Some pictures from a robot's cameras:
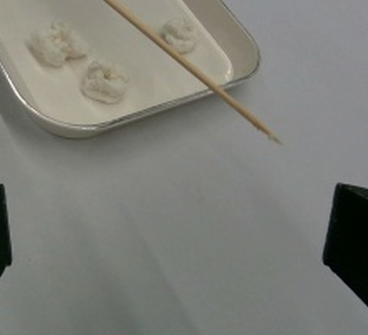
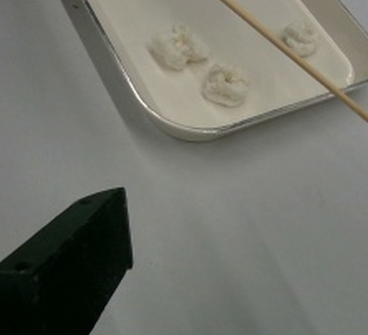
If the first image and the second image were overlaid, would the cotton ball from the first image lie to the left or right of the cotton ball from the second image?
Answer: Left.
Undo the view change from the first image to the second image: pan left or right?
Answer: Right.
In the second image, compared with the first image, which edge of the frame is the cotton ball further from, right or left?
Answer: Left.
